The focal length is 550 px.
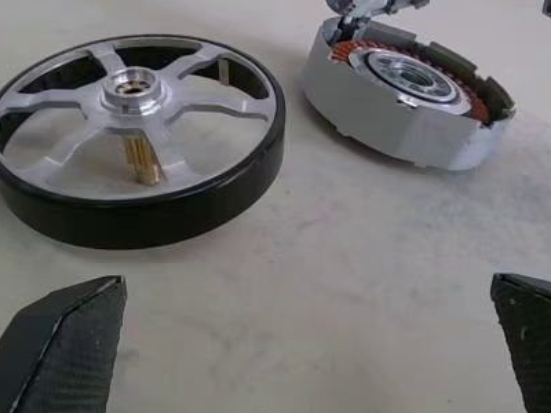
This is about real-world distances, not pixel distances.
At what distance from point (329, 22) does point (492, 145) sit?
9.1cm

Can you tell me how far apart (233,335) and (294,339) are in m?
0.016

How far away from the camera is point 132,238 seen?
5.59 inches

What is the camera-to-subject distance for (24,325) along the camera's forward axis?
2.78 inches

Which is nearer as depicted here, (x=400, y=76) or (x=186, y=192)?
(x=186, y=192)

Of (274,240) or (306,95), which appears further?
(306,95)

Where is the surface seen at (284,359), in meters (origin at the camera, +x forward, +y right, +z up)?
(0.137, 0.002, -0.039)

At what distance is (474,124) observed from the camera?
0.208 metres

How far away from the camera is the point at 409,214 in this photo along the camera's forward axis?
20.5cm

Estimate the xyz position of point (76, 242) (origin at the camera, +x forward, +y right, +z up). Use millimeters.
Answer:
(145, -54, -10)

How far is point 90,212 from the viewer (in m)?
0.135

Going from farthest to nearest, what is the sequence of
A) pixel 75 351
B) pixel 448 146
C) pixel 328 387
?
1. pixel 448 146
2. pixel 328 387
3. pixel 75 351

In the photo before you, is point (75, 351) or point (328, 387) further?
point (328, 387)

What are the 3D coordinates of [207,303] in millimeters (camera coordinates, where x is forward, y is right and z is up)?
(144, -18, -26)

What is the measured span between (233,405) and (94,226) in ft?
0.188

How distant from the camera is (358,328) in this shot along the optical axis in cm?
15.2

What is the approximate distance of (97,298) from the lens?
0.283ft

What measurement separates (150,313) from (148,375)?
1.9 centimetres

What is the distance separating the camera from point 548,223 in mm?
226

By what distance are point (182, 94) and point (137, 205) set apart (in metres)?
0.043

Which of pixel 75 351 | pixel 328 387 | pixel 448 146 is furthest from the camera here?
pixel 448 146

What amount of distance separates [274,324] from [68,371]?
80 mm

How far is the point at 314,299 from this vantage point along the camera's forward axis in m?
0.156
